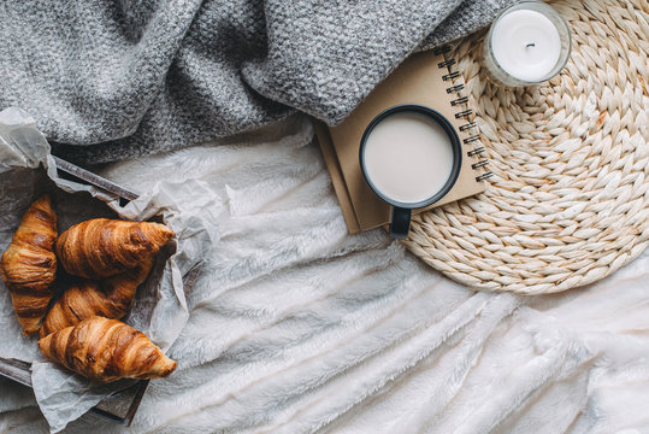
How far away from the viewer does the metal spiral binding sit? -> Approx. 84 centimeters.
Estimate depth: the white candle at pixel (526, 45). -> Approx. 83 centimeters.
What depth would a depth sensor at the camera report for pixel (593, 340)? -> Approx. 88 centimeters.
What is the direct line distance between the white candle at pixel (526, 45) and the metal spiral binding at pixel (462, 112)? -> Approx. 8 centimeters.
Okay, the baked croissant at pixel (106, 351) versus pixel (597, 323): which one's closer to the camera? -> The baked croissant at pixel (106, 351).
